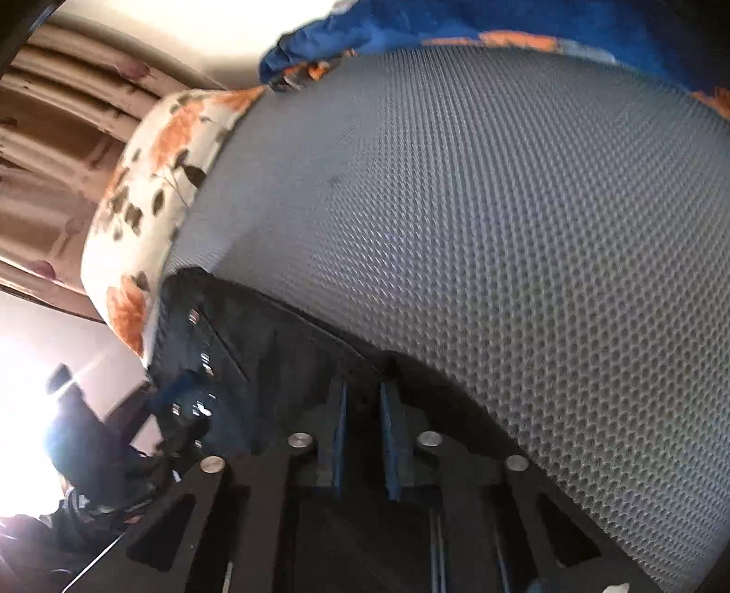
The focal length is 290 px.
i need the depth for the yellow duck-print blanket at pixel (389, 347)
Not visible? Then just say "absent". absent
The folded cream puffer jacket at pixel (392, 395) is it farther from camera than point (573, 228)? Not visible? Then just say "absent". absent
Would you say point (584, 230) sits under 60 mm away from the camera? No.
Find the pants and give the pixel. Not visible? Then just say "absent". (279, 362)
